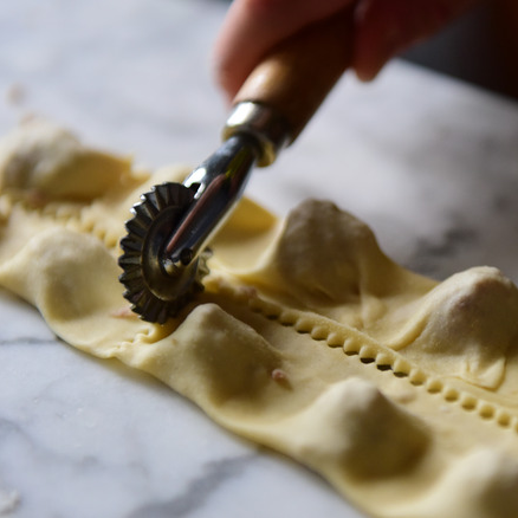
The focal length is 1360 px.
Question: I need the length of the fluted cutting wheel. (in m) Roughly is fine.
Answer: 0.03 m

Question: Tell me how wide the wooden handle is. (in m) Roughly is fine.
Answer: 0.02 m

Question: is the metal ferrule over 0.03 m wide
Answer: nope

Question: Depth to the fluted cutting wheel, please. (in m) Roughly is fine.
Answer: 0.33 m

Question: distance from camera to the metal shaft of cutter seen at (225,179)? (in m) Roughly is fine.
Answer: 0.34 m

